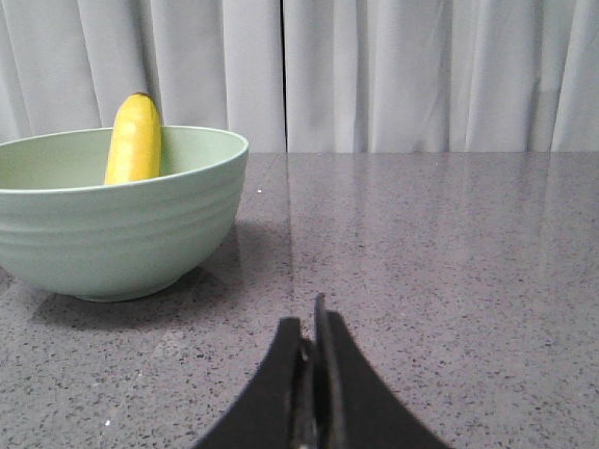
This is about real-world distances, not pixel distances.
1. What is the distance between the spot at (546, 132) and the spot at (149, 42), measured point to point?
Roughly 60 cm.
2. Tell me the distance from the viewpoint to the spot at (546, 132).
Roughly 74 cm.
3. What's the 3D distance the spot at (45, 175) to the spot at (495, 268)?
Roughly 37 cm.
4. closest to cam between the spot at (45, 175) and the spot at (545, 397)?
The spot at (545, 397).
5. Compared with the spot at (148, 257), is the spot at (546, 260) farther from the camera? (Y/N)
Y.
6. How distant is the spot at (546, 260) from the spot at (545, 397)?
Roughly 17 cm.
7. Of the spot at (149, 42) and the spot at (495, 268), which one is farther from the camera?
The spot at (149, 42).
